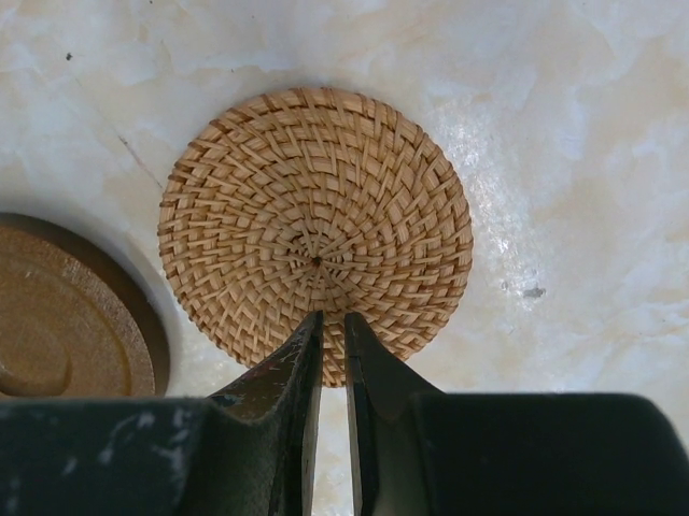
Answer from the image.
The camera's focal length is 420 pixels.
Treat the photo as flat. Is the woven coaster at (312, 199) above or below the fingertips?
above
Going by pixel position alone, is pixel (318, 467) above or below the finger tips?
below
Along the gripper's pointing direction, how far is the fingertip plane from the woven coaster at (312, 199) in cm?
2.4
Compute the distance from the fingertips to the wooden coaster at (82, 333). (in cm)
9.3
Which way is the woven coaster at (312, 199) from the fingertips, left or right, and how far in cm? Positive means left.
+0.7
